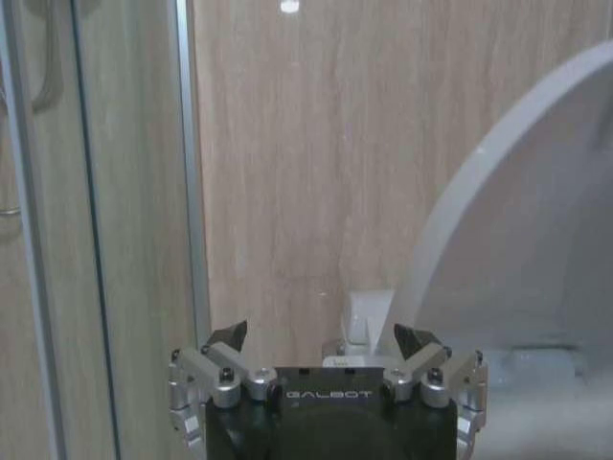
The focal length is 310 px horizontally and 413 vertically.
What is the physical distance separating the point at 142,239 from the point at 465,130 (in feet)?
2.639

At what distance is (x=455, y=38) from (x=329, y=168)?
40.8cm

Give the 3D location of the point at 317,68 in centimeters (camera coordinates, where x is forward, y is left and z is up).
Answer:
(80.1, -1.7, 32.6)

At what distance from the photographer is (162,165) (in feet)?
2.309

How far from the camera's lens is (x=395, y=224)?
850 mm

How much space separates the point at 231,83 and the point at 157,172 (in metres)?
0.266

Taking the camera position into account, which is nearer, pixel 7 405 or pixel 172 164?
pixel 172 164

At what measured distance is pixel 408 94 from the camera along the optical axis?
0.806m

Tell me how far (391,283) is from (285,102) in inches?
18.40

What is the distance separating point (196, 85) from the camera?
80.4 cm

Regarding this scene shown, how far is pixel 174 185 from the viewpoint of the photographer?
76.5 centimetres

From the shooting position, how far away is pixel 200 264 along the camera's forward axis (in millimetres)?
831

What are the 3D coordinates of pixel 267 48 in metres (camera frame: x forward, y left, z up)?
(0.801, 0.112, 0.366)

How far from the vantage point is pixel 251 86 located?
81.0 cm

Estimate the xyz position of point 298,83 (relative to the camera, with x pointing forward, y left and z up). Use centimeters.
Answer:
(80.5, 3.3, 29.8)

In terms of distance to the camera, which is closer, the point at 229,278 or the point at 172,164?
the point at 172,164

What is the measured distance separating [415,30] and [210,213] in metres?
0.645

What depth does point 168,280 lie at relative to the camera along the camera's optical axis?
2.469ft

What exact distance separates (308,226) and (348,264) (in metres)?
0.135

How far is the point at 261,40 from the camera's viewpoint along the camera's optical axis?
31.53 inches
